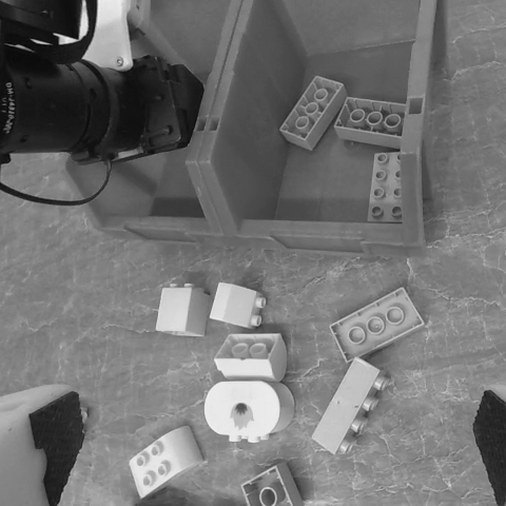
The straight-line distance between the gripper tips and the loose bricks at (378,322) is 9.1 inches.
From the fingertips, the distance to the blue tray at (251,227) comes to 9.5 inches.
